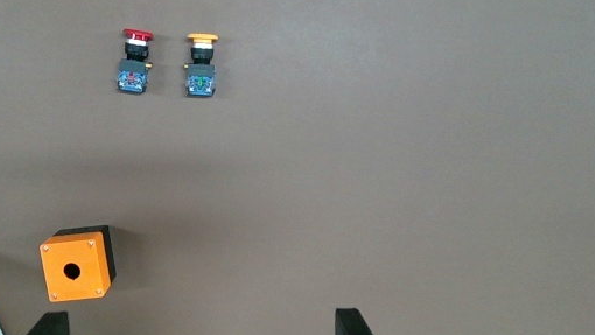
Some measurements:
- How far are you from the orange box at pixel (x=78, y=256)? Measure from the fingertips. [m]
- 0.446 metres.
